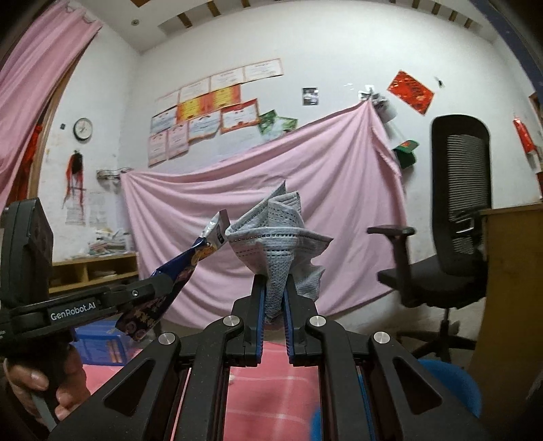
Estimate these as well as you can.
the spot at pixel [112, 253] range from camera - 106.8 cm
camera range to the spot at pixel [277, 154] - 115.2 cm
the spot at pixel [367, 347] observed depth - 6.6 cm
